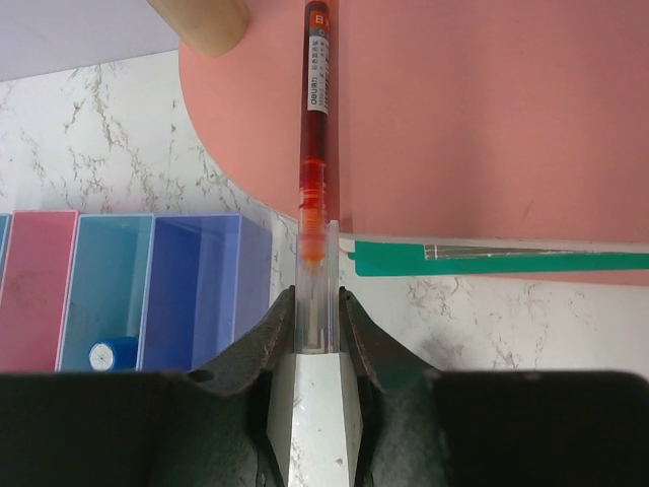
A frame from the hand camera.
pixel (223, 282) depth (millimetres) = 359
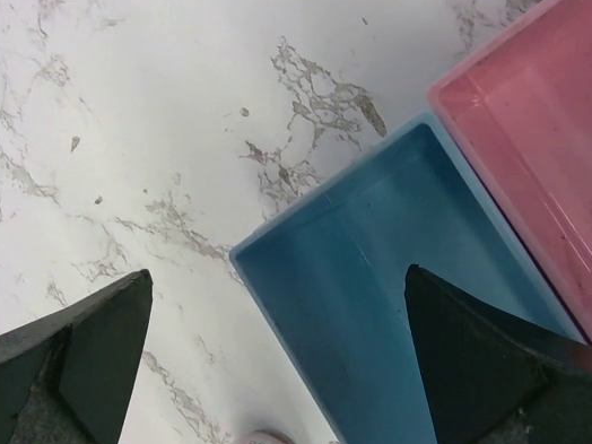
pixel (477, 432) depth (millimetres) = 96
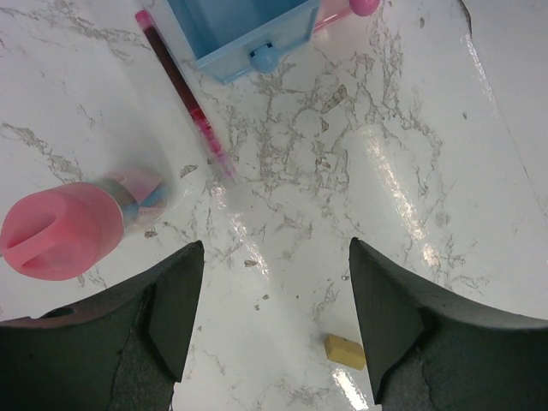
pixel (532, 59) depth (millimetres) = 259
